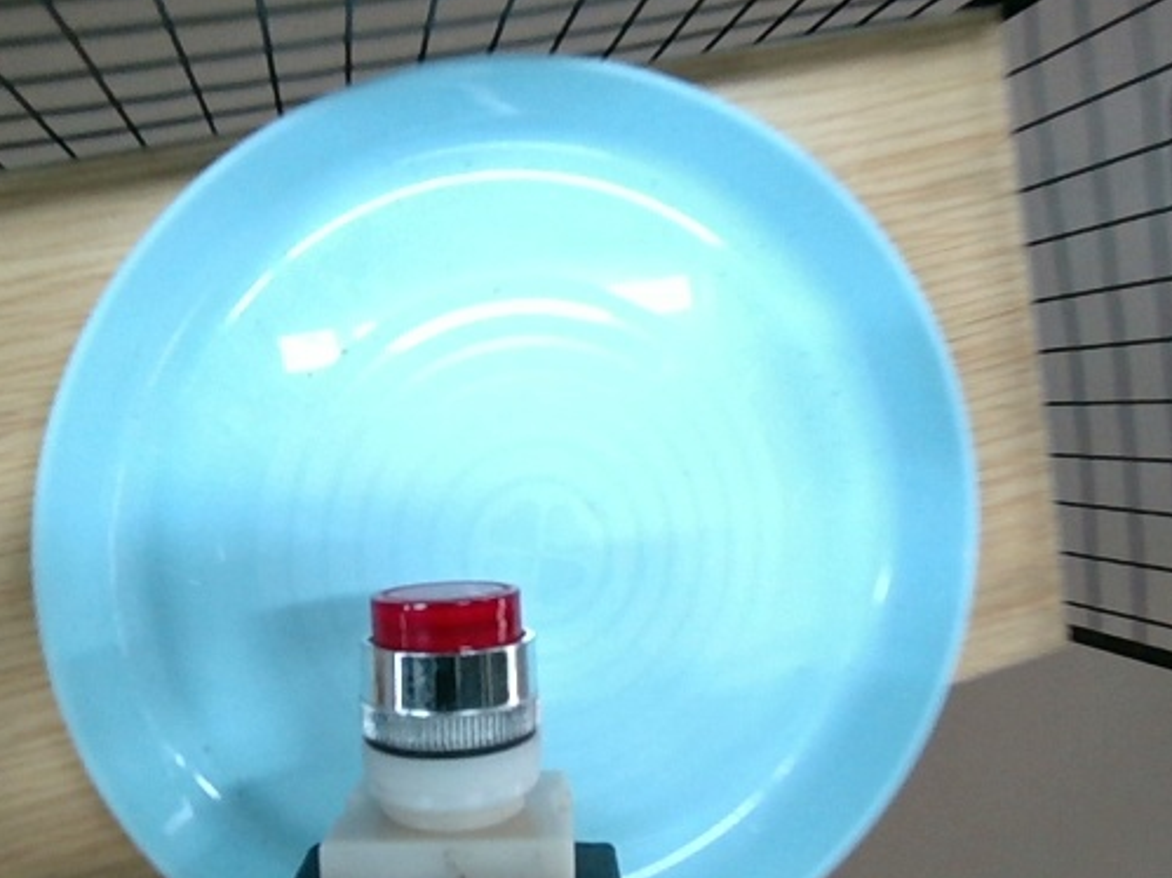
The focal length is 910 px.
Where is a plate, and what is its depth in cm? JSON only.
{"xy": [536, 358], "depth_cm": 19.2}
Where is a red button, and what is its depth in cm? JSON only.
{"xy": [449, 745], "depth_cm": 13.3}
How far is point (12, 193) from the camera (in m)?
0.168
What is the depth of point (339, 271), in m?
0.178
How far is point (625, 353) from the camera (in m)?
0.196
